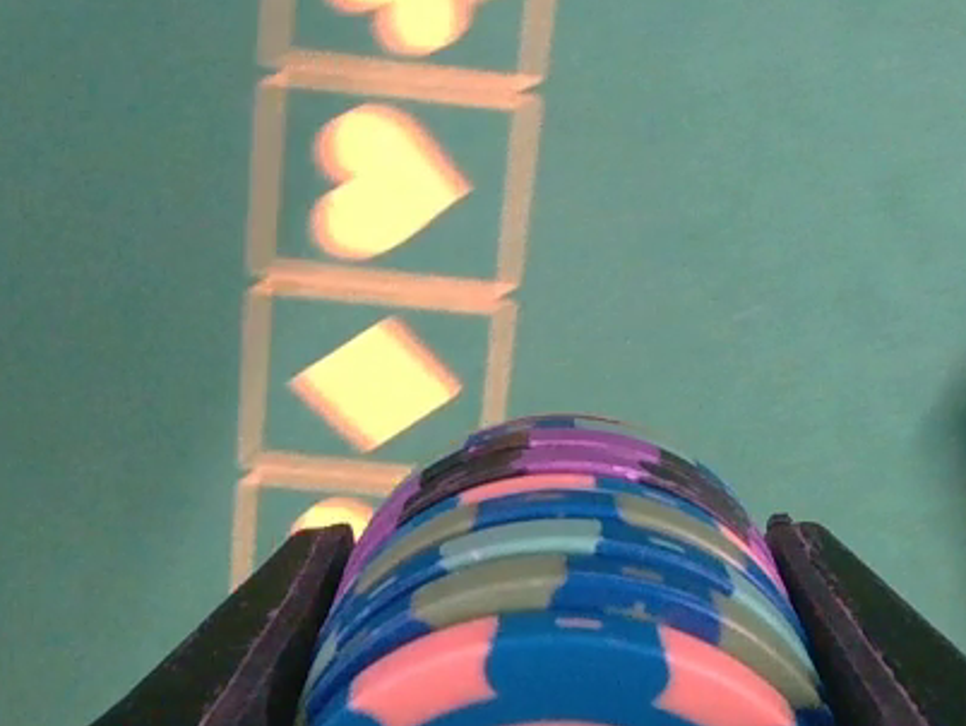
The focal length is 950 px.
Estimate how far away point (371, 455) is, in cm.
21.6
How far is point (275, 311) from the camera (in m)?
0.208
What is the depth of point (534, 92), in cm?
20.2
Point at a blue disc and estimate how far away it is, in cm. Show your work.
Position in the image: (541, 707)
Endpoints: (325, 709), (791, 709)
Apparent span = 791 - 325 = 466 px
True span ≈ 3.1 cm
Depth = focal length * true span / apparent span = 950 * 3.1 / 466 = 6.3 cm
